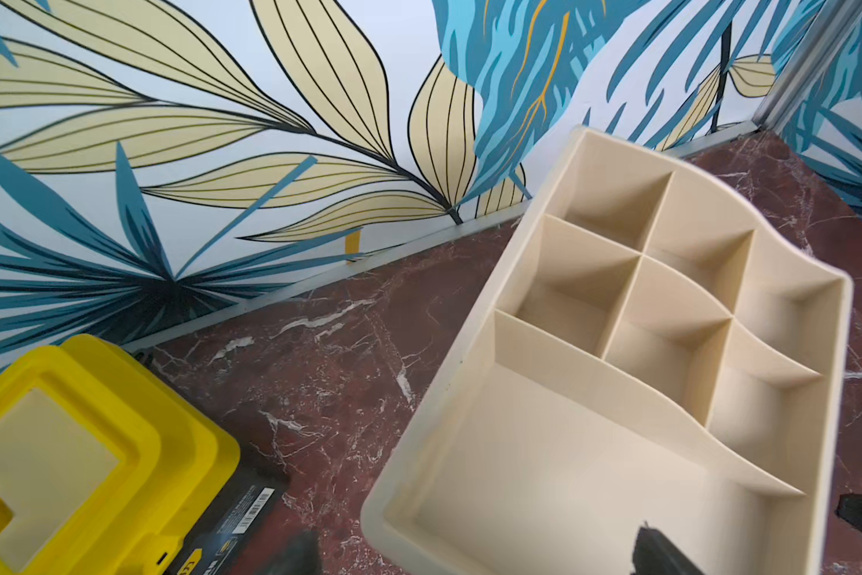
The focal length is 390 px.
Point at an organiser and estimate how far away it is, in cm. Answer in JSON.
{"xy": [552, 461], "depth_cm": 17.9}
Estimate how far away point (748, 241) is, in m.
0.196
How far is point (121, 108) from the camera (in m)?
0.309
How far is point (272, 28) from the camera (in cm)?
30.8
